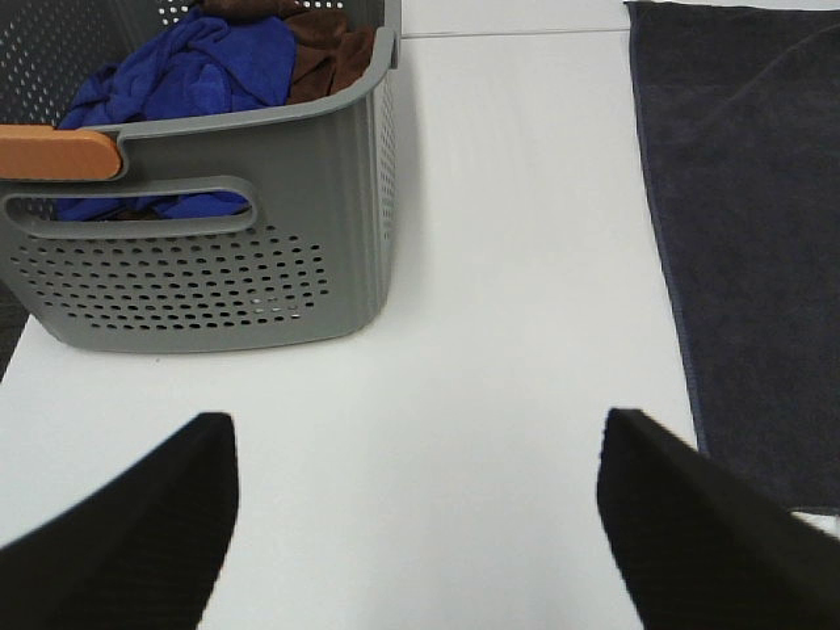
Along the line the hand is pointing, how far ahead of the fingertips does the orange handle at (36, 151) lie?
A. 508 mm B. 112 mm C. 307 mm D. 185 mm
D
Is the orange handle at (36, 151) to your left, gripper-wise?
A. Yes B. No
A
